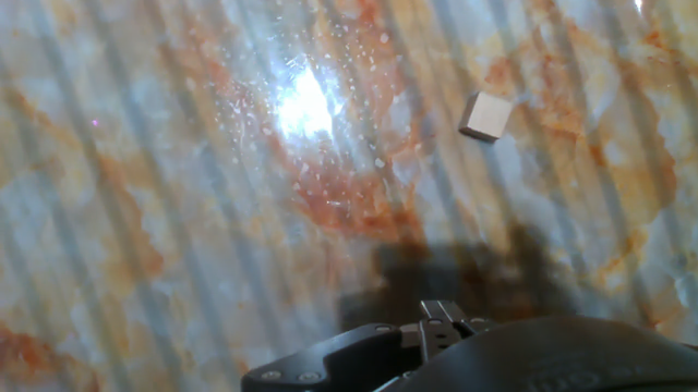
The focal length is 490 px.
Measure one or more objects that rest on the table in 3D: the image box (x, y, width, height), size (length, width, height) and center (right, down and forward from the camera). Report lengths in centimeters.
1. small wooden cube: [459, 91, 55, 51]; [3.4, 3.3, 2.9]; [11.1, -6.5, 41.0] cm

